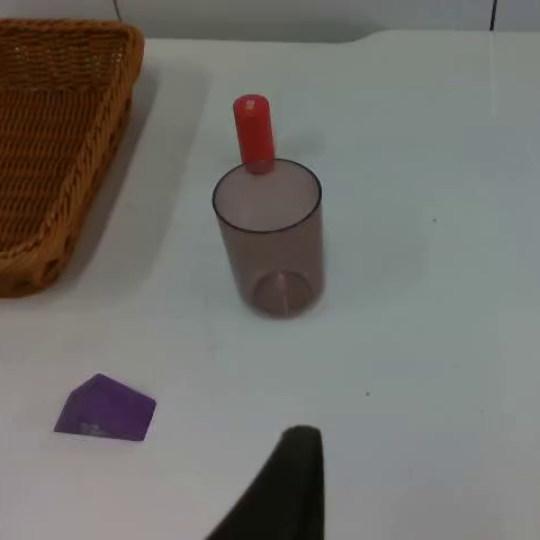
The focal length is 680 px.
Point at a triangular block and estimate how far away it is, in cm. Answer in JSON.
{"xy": [105, 408], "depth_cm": 44.0}
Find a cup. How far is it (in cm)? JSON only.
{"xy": [268, 237], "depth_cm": 41.7}
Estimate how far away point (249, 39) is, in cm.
76.2
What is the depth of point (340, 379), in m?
0.45
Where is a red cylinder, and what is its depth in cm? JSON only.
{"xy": [254, 133], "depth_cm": 55.8}
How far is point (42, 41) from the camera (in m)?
0.63
